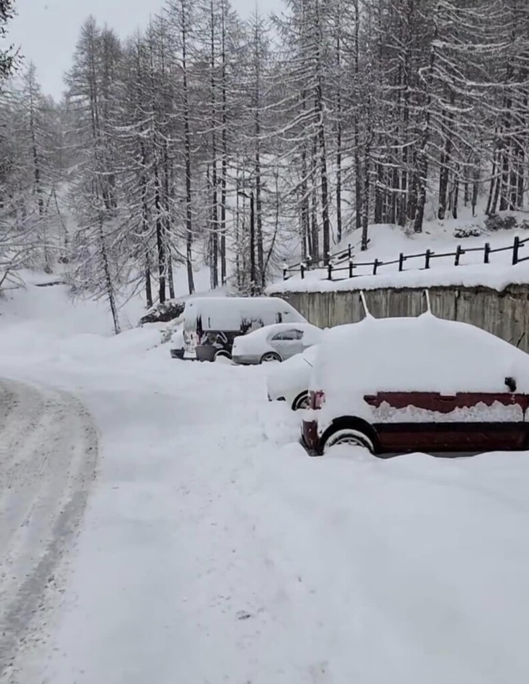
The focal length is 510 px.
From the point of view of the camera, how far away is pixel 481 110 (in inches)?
1226

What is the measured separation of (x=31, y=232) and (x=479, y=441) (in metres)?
26.9

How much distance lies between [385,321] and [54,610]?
5.33 metres

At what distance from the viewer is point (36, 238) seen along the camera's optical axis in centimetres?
2902

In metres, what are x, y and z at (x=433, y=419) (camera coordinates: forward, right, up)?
(6.60, 2.19, -1.00)

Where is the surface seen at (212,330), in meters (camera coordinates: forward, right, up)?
(17.14, -1.75, 0.39)

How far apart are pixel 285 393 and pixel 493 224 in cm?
2587

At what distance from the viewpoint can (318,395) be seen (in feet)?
22.1

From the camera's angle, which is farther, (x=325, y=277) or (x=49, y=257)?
(x=49, y=257)

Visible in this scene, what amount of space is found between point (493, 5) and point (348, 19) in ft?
28.2

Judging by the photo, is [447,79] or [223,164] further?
[223,164]

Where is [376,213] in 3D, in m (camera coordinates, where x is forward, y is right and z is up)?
(35.34, 7.76, 8.89)

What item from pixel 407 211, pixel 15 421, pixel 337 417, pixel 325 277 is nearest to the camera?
pixel 337 417

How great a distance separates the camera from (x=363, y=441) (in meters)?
6.67

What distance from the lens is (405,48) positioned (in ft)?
94.2

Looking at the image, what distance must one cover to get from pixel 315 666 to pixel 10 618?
2.30m

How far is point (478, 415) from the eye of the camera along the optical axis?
6.62 metres

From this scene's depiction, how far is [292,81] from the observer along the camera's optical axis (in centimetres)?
2959

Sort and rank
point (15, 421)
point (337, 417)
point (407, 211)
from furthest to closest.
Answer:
point (407, 211), point (15, 421), point (337, 417)

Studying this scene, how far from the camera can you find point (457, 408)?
6.60 m

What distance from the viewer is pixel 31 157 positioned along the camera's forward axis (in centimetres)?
4212

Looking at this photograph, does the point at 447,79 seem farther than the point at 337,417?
Yes

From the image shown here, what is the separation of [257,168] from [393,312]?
1856 centimetres
